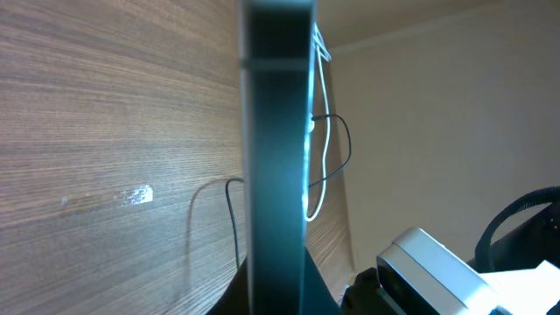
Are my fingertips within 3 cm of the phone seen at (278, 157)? No
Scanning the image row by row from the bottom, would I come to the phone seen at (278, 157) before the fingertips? No
